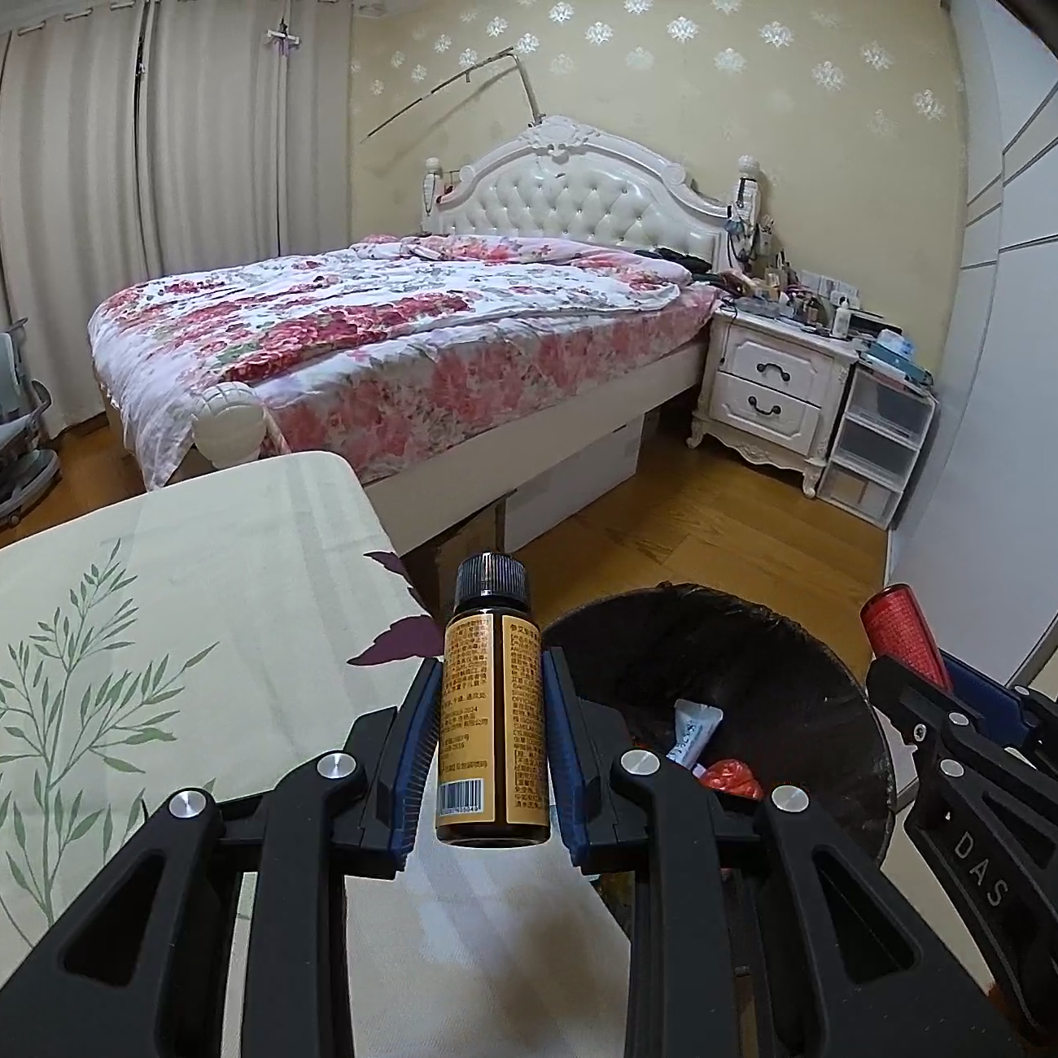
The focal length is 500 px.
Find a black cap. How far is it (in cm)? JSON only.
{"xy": [486, 578], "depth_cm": 12.2}
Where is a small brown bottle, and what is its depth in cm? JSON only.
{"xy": [491, 802], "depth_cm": 8.4}
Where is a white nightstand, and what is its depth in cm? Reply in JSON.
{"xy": [776, 380], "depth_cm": 142.2}
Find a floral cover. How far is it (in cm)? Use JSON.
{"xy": [382, 354], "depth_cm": 67.8}
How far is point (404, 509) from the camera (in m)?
0.840
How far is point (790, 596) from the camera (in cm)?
114.3
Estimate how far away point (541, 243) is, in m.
1.547
